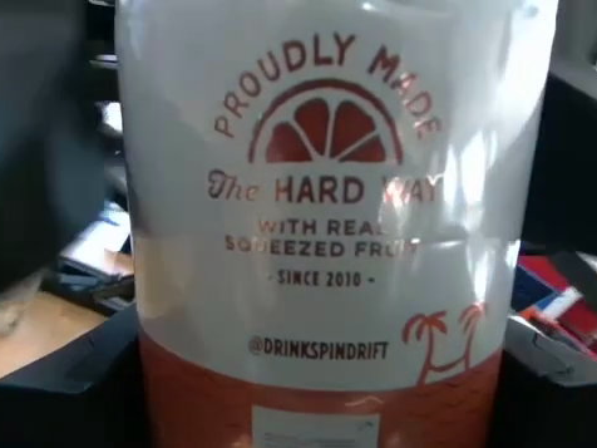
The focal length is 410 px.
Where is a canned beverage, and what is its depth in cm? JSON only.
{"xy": [332, 118], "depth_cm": 4.8}
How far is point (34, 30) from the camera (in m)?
0.079
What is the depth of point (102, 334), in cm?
7.4
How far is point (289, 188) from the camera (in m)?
0.051
